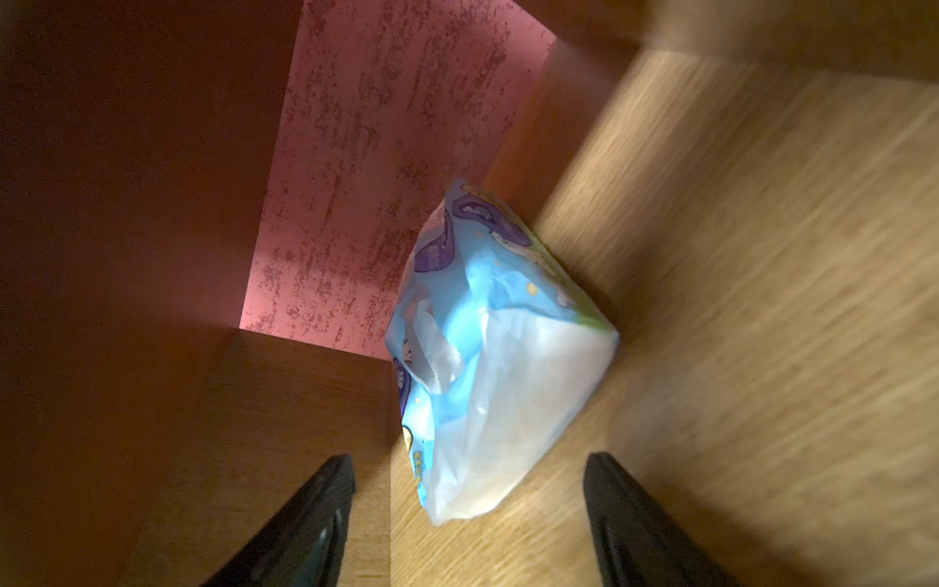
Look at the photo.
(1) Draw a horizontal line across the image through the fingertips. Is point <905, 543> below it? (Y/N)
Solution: Y
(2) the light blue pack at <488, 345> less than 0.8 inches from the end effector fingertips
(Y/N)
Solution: N
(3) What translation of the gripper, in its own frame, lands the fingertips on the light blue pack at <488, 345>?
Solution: 0.3 inches to the right, 1.2 inches up and 0.7 inches forward
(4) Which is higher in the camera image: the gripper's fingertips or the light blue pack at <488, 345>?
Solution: the light blue pack at <488, 345>
